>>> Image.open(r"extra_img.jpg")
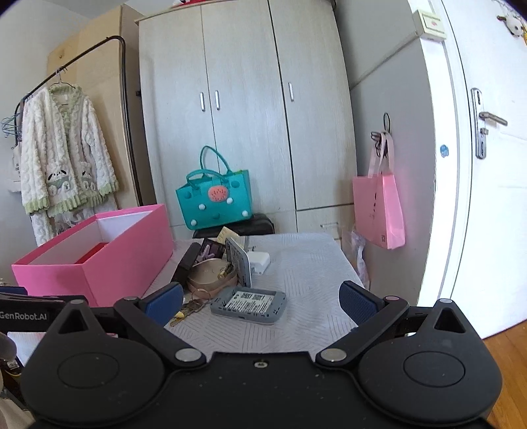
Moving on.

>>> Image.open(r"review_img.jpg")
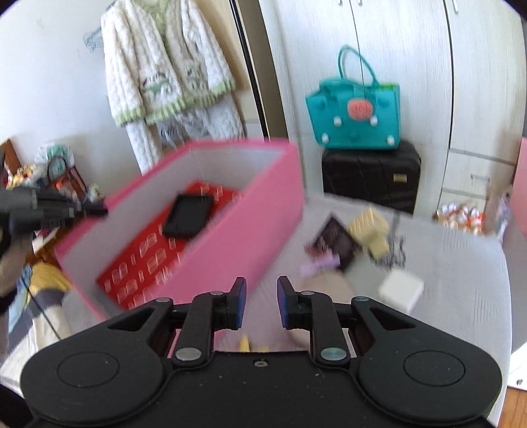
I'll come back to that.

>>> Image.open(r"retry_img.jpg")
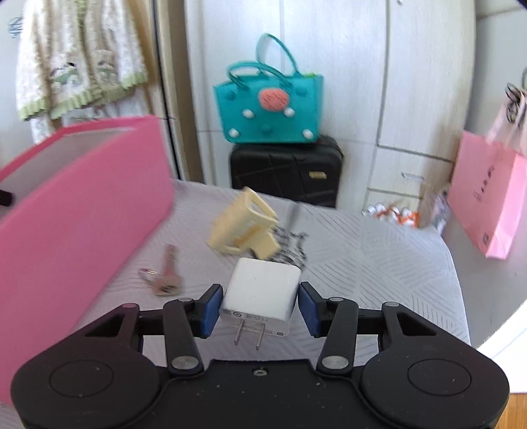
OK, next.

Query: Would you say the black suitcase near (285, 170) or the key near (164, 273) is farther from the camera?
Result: That's the black suitcase.
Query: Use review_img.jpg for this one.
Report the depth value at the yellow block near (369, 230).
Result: Its depth is about 25.3 centimeters.
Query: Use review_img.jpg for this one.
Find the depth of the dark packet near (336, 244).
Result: Estimated at 27.2 centimeters.
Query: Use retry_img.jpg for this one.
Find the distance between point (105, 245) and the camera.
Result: Approximately 18.8 centimeters.
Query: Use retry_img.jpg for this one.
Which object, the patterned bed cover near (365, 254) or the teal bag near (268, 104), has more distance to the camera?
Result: The teal bag.
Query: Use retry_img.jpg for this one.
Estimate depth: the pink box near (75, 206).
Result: Around 15.1 centimeters.
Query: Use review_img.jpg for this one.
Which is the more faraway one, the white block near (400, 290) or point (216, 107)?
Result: Point (216, 107), it's more distant.
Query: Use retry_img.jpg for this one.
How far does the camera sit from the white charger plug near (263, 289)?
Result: Estimated at 12.8 centimeters.
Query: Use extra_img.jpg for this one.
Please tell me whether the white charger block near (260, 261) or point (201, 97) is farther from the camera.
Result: Point (201, 97) is the farther one.
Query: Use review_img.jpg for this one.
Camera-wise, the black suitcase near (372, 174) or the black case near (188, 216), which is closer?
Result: That would be the black case.
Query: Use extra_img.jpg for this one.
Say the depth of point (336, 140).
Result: About 113.9 centimeters from the camera.
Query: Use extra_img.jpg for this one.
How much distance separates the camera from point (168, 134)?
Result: Estimated at 108.7 centimeters.
